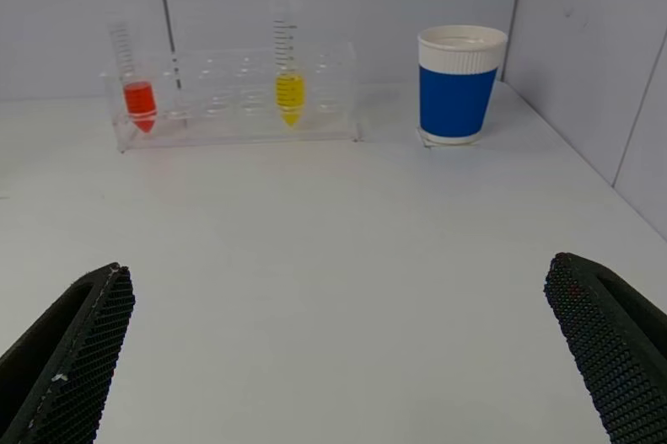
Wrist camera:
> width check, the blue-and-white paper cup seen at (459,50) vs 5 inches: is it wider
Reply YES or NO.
NO
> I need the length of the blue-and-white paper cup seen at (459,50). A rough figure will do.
4 inches
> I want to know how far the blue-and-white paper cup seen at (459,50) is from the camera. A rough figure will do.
18 inches
